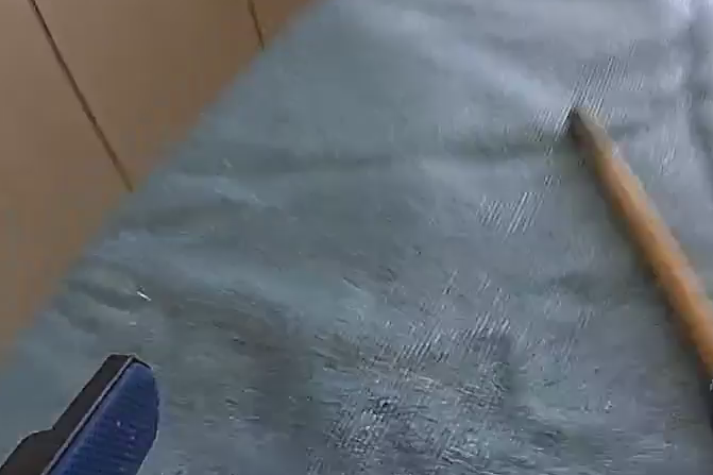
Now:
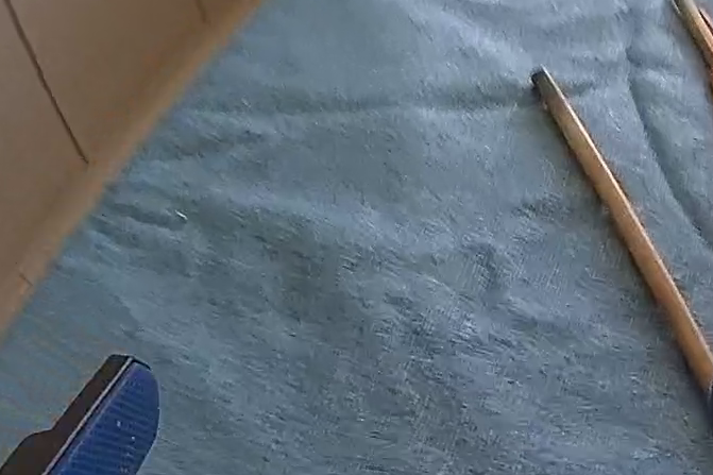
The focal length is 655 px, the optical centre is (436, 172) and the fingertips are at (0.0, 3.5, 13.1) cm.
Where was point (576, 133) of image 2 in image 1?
[620, 183]
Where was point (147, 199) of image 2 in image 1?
[109, 276]
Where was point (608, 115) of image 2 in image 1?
[665, 159]
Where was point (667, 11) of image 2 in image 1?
out of view
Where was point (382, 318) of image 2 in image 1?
[361, 429]
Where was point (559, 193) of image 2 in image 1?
[600, 264]
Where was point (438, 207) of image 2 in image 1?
[445, 286]
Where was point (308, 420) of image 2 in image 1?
out of view
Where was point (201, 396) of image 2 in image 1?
out of view
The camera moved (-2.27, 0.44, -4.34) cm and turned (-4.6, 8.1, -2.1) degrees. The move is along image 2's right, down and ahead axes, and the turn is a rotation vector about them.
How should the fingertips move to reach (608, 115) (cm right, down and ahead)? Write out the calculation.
In image 1: (665, 159)
Lens distortion: too large to triangulate
Depth ≈ 23.9 cm
Right of the camera = (x − centre x) × depth ÷ focal length = (608 − 436) × 23.9 ÷ 655 = 6.3 cm
Down from the camera = (y − centre y) × depth ÷ focal length = (115 − 172) × 23.9 ÷ 655 = -2.1 cm
Offset = (right, down, depth) − fingertips = (6.3, -2.1, 23.9) − (0.0, 3.5, 13.1) = (6.3, -5.6, 10.8) cm
Would closing now pinch that exact spot? no
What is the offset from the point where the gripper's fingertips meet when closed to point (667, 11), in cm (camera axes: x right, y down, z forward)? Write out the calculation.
In image 1: out of view, so can't triangulate
Depth ≈ 28.1 cm
Right of the camera ≈ 10.6 cm
Down from the camera ≈ -7.4 cm
Offset = (right, down, depth) − fingertips = (10.6, -7.4, 28.1) − (0.0, 3.5, 13.1) = (10.6, -10.9, 15.0) cm
Would closing now pinch that exact spot? no
